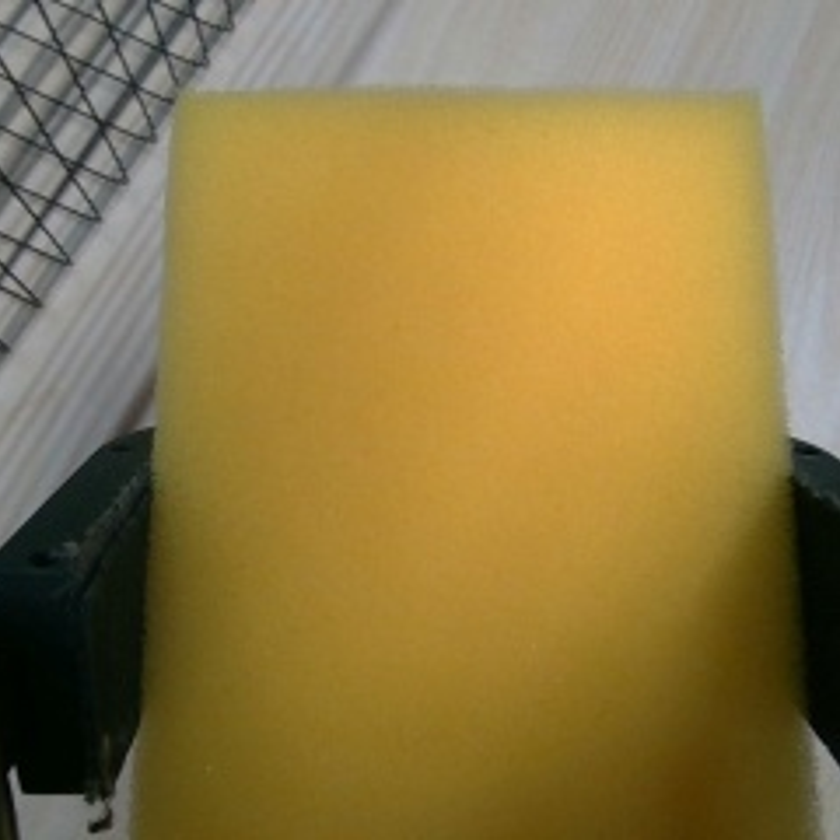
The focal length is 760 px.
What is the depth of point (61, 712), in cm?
6.7
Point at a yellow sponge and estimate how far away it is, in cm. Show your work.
Pixel: (467, 474)
Edge pixels: (155, 465), (785, 465)
Apparent size = 785 - 155 = 630 px
Real size ≈ 6.7 cm
Distance from the camera = focal length * real size / apparent size = 760 * 6.7 / 630 = 8.1 cm
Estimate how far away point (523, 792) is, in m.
0.074
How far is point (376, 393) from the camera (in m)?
0.078
